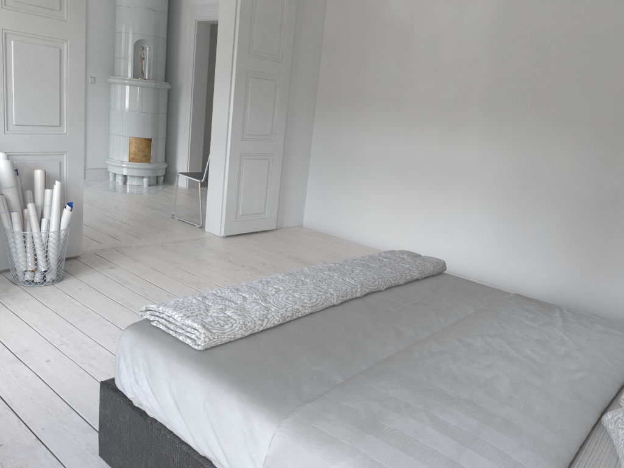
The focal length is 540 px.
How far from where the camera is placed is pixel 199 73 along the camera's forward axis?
6995 mm

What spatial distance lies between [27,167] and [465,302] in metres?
2.83

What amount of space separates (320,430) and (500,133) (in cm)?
362

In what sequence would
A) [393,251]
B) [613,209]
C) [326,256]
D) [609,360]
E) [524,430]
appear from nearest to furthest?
[524,430], [609,360], [393,251], [613,209], [326,256]

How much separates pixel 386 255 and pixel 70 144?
237 centimetres

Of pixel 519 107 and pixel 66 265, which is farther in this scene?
pixel 519 107

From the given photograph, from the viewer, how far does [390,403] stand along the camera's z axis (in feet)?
4.24

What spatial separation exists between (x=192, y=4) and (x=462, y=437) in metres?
6.75

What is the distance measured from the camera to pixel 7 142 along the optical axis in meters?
3.30

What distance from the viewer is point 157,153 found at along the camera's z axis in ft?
23.1

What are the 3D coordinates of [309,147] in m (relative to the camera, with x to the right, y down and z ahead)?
(-0.02, -0.87, 5.59)

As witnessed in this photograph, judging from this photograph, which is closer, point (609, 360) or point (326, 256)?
point (609, 360)

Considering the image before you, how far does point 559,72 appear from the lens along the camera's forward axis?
3.95 metres

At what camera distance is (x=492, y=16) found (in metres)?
4.23

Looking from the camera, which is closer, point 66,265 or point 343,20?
point 66,265

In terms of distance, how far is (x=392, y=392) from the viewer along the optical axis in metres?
1.34

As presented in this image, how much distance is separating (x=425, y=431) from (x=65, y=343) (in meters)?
2.03

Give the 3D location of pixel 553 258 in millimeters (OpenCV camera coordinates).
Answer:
(1840, 198, 4115)

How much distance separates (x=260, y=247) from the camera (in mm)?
4727

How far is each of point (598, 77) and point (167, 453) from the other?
12.2 feet

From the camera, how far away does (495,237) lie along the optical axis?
4398 mm

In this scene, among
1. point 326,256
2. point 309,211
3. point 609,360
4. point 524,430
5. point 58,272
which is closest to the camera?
point 524,430

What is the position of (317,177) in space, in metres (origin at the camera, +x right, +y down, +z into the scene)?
(0.06, -0.57, 5.58)
